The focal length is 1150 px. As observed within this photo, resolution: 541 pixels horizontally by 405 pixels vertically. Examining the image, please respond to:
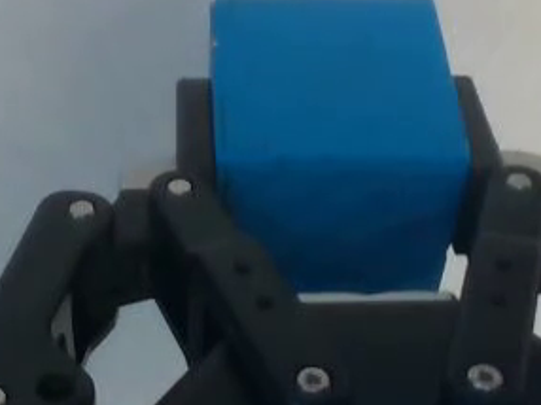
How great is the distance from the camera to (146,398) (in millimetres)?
534

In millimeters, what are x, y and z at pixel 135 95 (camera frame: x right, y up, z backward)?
(-49, 39, -419)

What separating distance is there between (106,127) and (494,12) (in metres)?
0.143

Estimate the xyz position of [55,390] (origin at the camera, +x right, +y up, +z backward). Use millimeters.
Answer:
(-29, -25, -152)

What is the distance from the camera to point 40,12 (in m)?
0.398

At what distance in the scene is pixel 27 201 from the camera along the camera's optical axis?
0.456 m

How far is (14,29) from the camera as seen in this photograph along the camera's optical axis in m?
0.403

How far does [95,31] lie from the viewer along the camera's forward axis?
1.318 feet

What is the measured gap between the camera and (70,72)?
414 mm

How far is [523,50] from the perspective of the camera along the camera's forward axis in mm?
399

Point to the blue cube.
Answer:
[337,135]

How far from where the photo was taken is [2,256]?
0.478 meters

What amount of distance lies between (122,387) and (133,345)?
3.1 centimetres
